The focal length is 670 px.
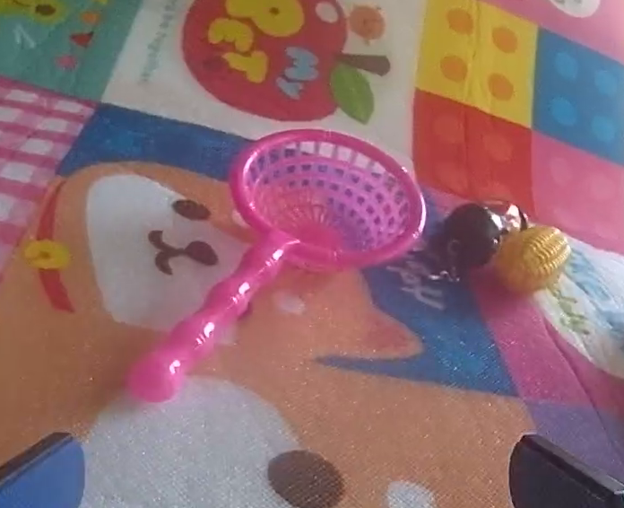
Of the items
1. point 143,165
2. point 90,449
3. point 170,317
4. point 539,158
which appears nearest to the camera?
point 90,449

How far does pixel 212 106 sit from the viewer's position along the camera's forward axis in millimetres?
407

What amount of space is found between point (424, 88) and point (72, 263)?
0.319 m

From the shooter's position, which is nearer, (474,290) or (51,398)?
(51,398)

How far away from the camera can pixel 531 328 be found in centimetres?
30.4

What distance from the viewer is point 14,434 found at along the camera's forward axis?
0.165 meters

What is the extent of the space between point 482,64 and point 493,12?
0.174ft

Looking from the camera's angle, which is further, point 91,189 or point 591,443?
point 91,189

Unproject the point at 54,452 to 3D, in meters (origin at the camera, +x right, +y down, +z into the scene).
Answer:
(-0.049, 0.038, 0.117)

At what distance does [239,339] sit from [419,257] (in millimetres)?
127

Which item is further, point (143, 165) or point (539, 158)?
point (539, 158)

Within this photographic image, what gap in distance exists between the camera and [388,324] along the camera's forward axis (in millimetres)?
269

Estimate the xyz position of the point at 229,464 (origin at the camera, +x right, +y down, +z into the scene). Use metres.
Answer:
(-0.023, 0.059, 0.182)

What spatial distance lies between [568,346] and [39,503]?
0.851 ft

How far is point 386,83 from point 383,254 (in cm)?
23.4

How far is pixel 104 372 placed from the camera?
197mm

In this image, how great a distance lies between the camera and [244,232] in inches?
11.59

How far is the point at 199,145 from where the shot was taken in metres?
0.358

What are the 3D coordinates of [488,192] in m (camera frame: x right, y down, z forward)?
(0.123, -0.043, 0.455)

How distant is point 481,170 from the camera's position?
0.463 metres

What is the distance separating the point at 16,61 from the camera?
0.370 metres

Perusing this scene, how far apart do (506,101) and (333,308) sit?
0.301 metres

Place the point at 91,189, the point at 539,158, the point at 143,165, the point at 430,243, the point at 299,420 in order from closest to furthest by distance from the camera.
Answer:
the point at 299,420 < the point at 91,189 < the point at 143,165 < the point at 430,243 < the point at 539,158
